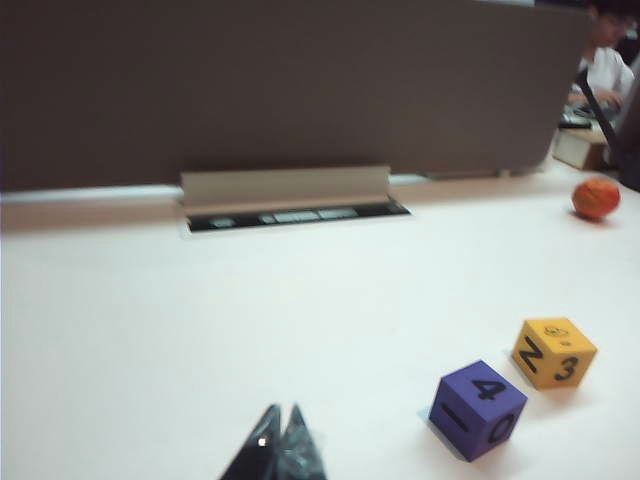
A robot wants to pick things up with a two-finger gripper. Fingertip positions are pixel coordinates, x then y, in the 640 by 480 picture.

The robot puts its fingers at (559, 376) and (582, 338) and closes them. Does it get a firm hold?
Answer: No

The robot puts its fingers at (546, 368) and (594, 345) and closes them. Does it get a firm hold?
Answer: No

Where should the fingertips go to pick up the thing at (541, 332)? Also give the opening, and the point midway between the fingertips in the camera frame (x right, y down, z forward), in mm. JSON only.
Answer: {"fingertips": [[511, 332], [581, 386]], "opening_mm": 85, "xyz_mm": [220, 119, 465]}

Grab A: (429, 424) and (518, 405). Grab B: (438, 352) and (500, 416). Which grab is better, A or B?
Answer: A

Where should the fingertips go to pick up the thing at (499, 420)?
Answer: [[433, 382], [518, 451]]

